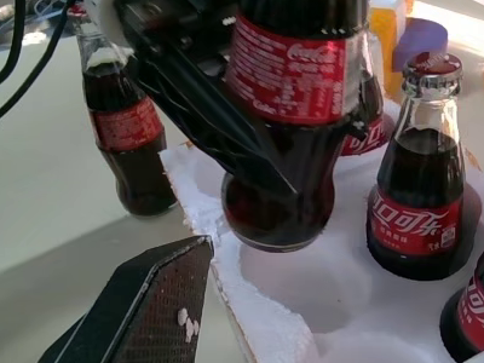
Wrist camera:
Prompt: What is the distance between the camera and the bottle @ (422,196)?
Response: Somewhere near 25.2 centimeters.

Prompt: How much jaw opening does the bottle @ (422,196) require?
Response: 4.4 centimeters

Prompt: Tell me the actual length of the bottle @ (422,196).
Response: About 12.5 centimeters, I think.

